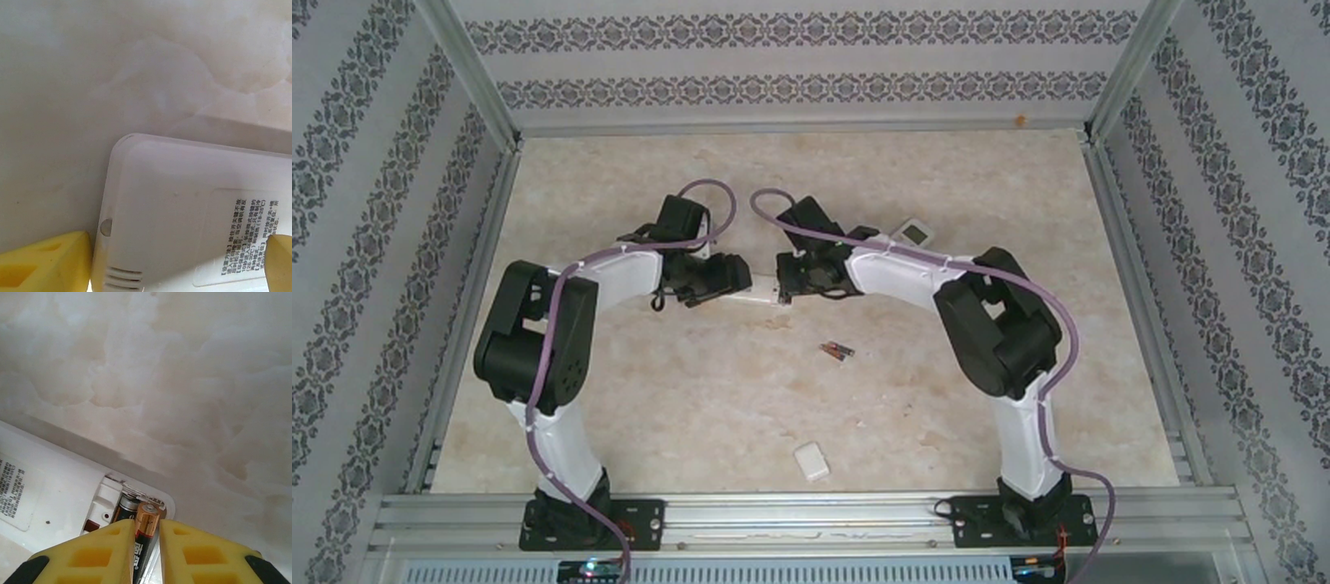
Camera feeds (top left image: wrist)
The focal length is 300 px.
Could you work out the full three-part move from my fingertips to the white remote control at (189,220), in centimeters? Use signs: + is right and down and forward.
[0, -1, 0]

